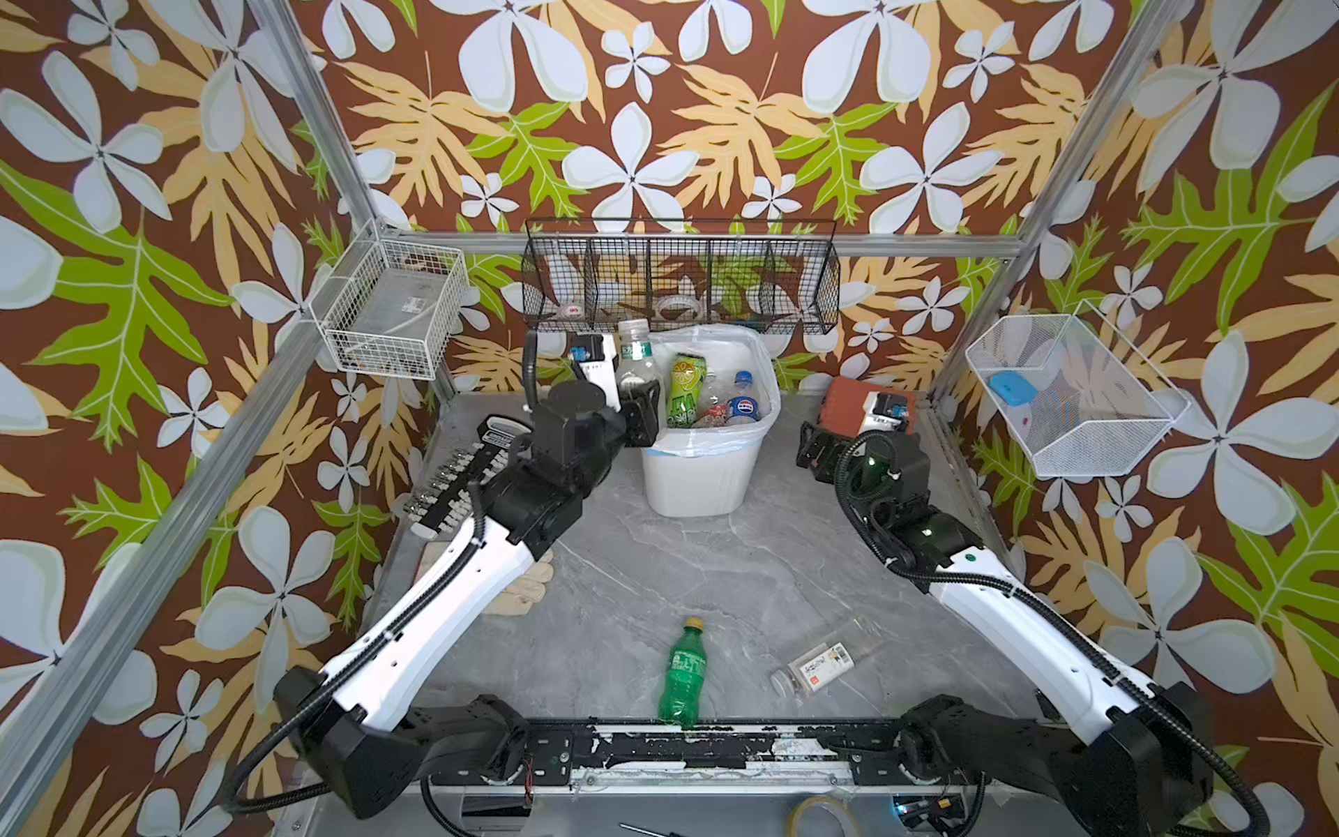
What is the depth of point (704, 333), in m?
0.898
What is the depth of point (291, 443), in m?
0.743
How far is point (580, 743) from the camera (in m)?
0.770
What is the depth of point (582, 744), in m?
0.771
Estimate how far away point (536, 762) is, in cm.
74.8
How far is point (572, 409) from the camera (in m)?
0.481
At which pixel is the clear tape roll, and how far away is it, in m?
(671, 307), 0.998 m
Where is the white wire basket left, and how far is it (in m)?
(390, 308), 0.863 m
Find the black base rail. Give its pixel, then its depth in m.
(924, 750), 0.662 m
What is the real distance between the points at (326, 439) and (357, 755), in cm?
59.5
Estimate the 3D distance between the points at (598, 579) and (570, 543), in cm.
9.6
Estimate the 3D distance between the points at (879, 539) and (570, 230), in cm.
73.9
